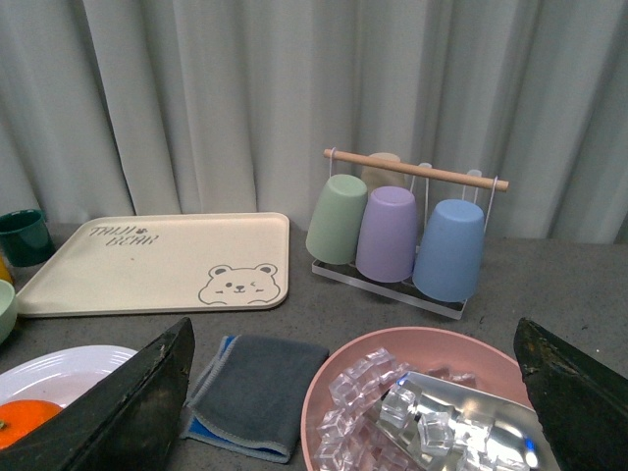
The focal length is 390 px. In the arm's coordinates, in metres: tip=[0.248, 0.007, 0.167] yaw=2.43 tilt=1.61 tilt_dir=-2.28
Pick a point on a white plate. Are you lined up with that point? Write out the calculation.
White plate: at (57, 377)
Spot straight below the gripper: below the image
Error right in the image ≈ -0.289 m
Error up in the image ≈ 0.214 m
Image right, in the arm's axes = (cos(yaw), sin(yaw)) = (cos(2.43), sin(2.43)) = (-0.757, 0.653)
Image up, in the arm's axes = (-sin(yaw), cos(yaw)) = (-0.653, -0.757)
Move = error right × image right + error up × image up = -0.289 × (-0.757, 0.653) + 0.214 × (-0.653, -0.757) = (0.079, -0.351) m
Goal = tip + move = (0.248, 0.007) + (0.079, -0.351) = (0.327, -0.344) m
Length of the move = √(0.079² + (-0.351)²) = 0.360 m
Lined up (within 0.02 m)? 0.360 ≥ 0.02, so no
